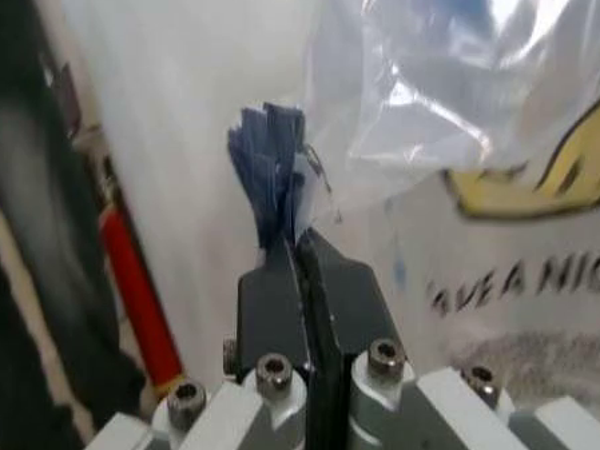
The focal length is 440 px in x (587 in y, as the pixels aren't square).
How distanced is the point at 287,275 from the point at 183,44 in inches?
21.56

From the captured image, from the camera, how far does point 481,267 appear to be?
0.363 meters

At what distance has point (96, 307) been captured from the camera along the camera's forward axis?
817 millimetres

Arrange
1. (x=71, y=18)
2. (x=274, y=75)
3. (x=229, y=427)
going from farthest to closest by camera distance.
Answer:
(x=71, y=18)
(x=274, y=75)
(x=229, y=427)

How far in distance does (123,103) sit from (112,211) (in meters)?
0.220

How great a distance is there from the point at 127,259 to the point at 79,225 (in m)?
0.154

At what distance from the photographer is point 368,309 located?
0.359 feet

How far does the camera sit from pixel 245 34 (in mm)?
526

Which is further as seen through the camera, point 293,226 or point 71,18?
point 71,18

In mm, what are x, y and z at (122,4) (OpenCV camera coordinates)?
(-284, -264, 670)

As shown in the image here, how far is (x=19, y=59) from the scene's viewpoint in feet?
2.245

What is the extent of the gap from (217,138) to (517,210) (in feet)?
1.329

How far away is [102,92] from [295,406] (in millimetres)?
835

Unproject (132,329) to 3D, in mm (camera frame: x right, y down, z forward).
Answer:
(-388, 181, 955)

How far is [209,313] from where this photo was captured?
788mm

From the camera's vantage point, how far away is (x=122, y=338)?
3.123 feet

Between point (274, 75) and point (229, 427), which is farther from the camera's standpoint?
point (274, 75)

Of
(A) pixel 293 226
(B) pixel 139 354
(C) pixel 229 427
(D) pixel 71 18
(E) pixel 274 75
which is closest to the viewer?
(C) pixel 229 427

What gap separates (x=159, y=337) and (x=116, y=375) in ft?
0.370

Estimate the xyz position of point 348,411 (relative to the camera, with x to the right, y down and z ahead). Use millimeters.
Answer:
(11, 32, 97)

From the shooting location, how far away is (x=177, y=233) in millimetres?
776

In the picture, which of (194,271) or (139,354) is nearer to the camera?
(194,271)

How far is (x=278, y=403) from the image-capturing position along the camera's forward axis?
86 millimetres
